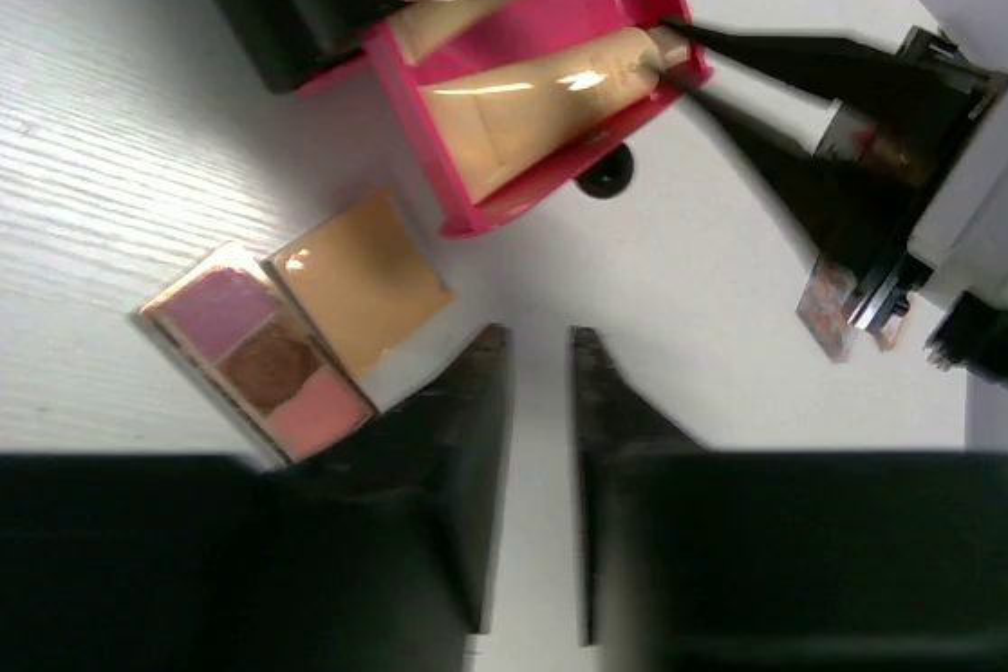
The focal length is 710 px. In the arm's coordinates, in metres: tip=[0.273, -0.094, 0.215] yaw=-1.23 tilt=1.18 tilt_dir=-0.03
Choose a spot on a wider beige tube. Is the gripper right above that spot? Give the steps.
Wider beige tube: pixel (503, 118)
Spot straight below the gripper: (239, 353)
Error right in the picture ~ 0.071 m
Error up in the picture ~ 0.097 m
Picture right, in the arm's axes = (cos(yaw), sin(yaw)) = (cos(-1.23), sin(-1.23)) = (0.334, -0.942)
Picture up, in the arm's axes = (-sin(yaw), cos(yaw)) = (0.942, 0.334)
Move = error right * picture right + error up * picture up = 0.071 * (0.334, -0.942) + 0.097 * (0.942, 0.334) = (0.115, -0.034) m
Target = tip + move = (0.273, -0.094) + (0.115, -0.034) = (0.388, -0.128) m
Distance to move = sqrt(0.115**2 + (-0.034)**2) = 0.120 m
Lined up (within 0.02 m)? 0.120 >= 0.02, so no
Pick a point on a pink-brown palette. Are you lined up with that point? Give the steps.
Pink-brown palette: pixel (226, 318)
Spot straight below the gripper: (239, 353)
Error right in the picture ~ -0.007 m
Error up in the picture ~ 0.014 m
Picture right, in the arm's axes = (cos(yaw), sin(yaw)) = (cos(-1.23), sin(-1.23)) = (0.334, -0.942)
Picture up, in the arm's axes = (-sin(yaw), cos(yaw)) = (0.942, 0.334)
Move = error right * picture right + error up * picture up = -0.007 * (0.334, -0.942) + 0.014 * (0.942, 0.334) = (0.011, 0.011) m
Target = tip + move = (0.273, -0.094) + (0.011, 0.011) = (0.284, -0.083) m
Distance to move = sqrt(0.011**2 + 0.011**2) = 0.016 m
Lined up (within 0.02 m)? 0.016 < 0.02, so yes
